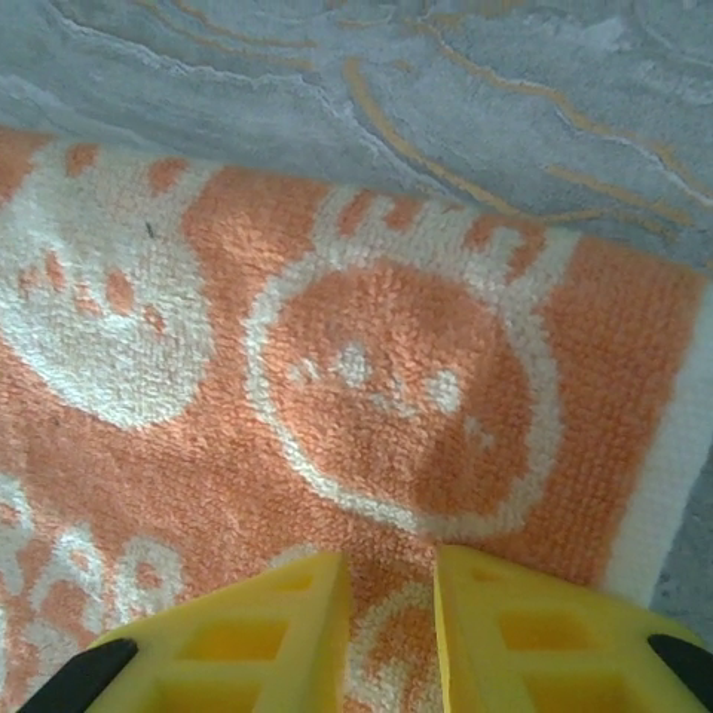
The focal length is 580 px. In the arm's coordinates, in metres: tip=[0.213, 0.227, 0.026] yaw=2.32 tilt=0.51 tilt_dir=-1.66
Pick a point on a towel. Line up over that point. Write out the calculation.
Towel: at (193, 375)
Where the gripper would land: (391, 576)
Gap right in the picture: about -0.034 m
Gap up in the picture: about 0.033 m
Picture right, in the arm's axes = (cos(yaw), sin(yaw)) = (cos(2.32), sin(2.32)) = (-0.681, 0.732)
Picture up, in the arm's axes = (-sin(yaw), cos(yaw)) = (-0.732, -0.681)
Move = gap right * picture right + gap up * picture up = -0.034 * (-0.681, 0.732) + 0.033 * (-0.732, -0.681) = (-0.001, -0.047) m
New position = tip + move = (0.213, 0.227) + (-0.001, -0.047) = (0.212, 0.180) m
Distance to move = sqrt((-0.001)^2 + (-0.047)^2) = 0.047 m
Already lined up (within 0.02 m)? 0.047 >= 0.02, so no
